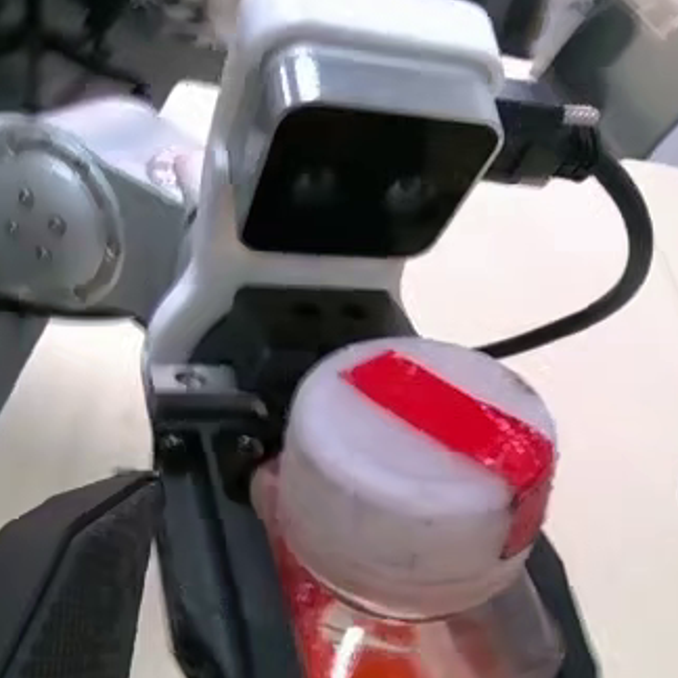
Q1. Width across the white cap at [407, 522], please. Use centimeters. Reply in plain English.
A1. Width-wise, the white cap at [407, 522] comes in at 3.4 cm.

